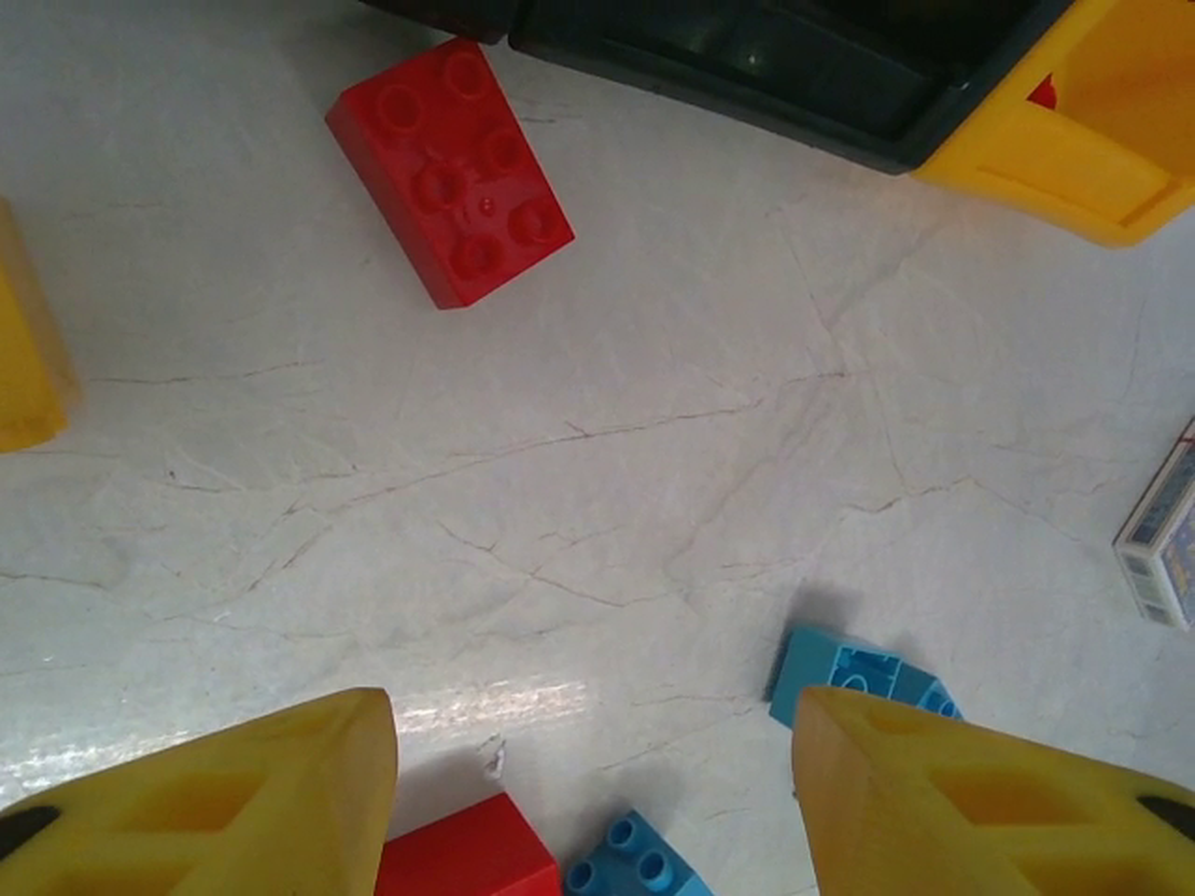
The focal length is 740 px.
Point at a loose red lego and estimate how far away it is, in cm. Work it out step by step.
Position in the image: (449, 172)
Endpoints: (383, 212), (519, 131)
Apparent span = √((519 - 383)² + (212 - 131)²) = 158 px
True span ≈ 3.4 cm
Distance = focal length · true span / apparent span = 740 · 3.4 / 158 = 15.9 cm
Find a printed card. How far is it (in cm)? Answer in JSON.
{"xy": [1162, 532], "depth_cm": 33.1}
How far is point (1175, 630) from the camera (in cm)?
38.2
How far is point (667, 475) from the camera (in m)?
0.212
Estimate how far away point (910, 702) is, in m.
0.254
